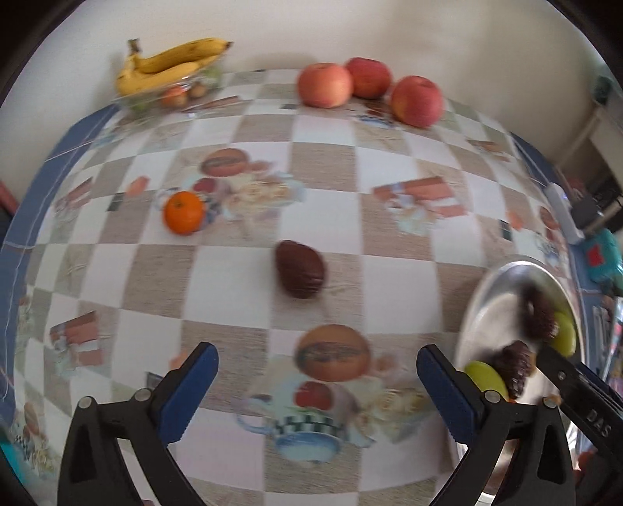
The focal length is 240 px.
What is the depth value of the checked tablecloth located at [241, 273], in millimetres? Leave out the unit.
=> 173
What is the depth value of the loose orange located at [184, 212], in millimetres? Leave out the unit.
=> 161
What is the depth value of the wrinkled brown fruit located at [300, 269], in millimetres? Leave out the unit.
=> 146
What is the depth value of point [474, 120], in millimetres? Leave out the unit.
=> 302
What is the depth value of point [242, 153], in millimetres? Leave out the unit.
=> 215
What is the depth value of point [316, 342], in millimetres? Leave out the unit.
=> 159
